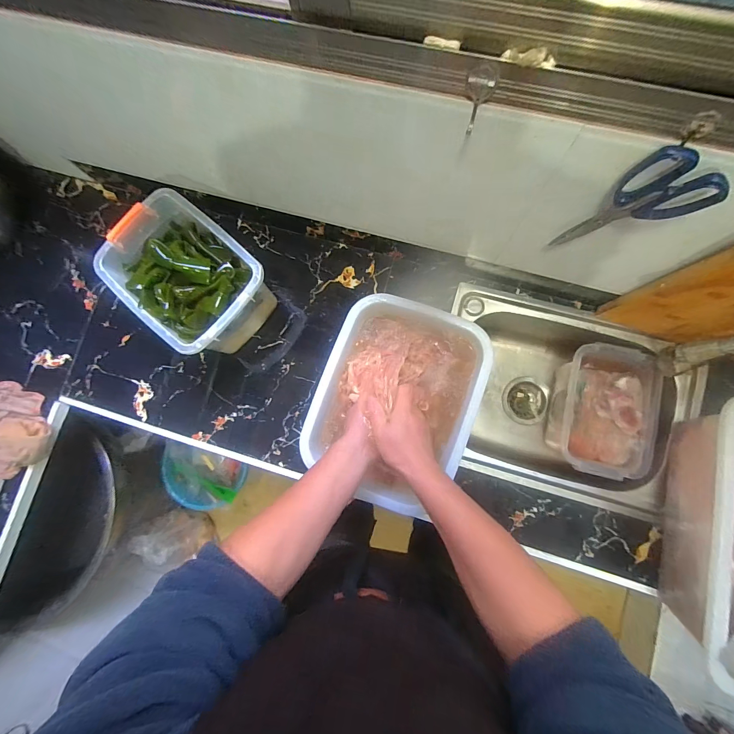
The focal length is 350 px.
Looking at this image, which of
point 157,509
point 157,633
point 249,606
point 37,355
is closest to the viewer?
point 157,633

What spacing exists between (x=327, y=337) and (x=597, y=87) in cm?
50.9

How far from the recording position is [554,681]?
24.6 centimetres

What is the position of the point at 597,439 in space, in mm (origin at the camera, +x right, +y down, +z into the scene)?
(438, 137, 657)

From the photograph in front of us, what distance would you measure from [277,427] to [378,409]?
0.861ft

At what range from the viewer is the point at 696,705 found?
0.906 m

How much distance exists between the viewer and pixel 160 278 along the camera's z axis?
21.24 inches

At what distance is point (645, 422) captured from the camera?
628 mm

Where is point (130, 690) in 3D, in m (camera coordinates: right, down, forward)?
(-0.144, 0.198, 0.212)

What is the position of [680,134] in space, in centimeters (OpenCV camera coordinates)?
(26.2, -19.5, 29.0)

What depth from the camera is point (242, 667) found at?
0.837 feet

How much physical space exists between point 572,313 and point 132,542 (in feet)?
4.227

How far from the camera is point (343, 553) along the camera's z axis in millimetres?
541

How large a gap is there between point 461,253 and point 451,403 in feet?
0.802

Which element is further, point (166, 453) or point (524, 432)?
point (166, 453)

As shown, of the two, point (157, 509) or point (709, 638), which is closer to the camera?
point (709, 638)

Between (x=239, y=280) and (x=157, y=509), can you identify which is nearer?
(x=239, y=280)

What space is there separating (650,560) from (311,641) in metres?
0.591

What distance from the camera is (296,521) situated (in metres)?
0.393

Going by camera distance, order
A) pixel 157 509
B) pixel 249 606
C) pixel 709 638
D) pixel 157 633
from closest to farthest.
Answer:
pixel 157 633, pixel 249 606, pixel 709 638, pixel 157 509

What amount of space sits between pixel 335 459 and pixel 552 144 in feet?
1.384

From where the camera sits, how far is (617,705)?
0.235 m

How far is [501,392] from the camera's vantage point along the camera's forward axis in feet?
2.616
